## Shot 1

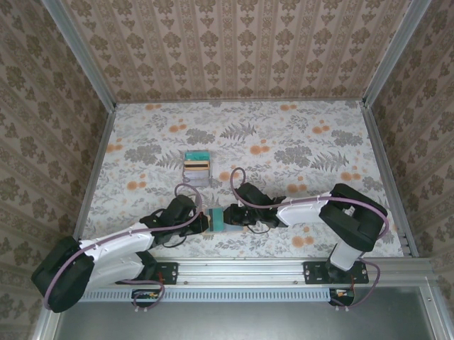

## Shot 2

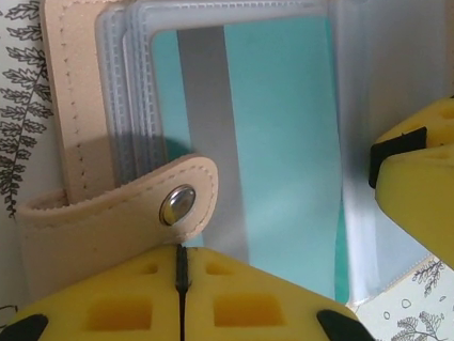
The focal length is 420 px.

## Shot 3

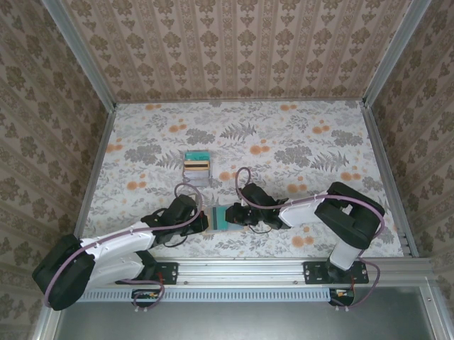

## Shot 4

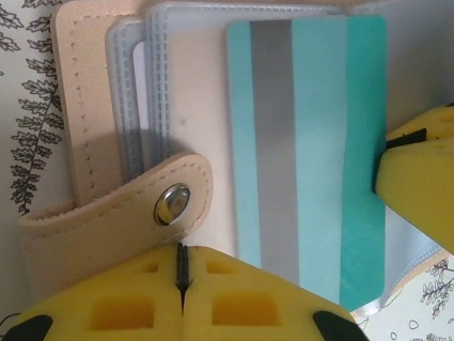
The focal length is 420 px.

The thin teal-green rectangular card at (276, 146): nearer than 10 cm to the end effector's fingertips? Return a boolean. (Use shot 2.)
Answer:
true
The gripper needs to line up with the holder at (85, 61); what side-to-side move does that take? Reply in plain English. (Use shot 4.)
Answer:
2.0 cm to the left, approximately.
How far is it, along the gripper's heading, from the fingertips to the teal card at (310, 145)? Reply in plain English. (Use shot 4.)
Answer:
Something like 2.7 cm.
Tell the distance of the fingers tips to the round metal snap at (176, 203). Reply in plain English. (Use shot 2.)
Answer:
That's about 1.6 cm.
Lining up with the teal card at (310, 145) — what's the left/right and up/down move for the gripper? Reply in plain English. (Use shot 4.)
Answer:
I'd say 3.5 cm to the right and 1.6 cm up.
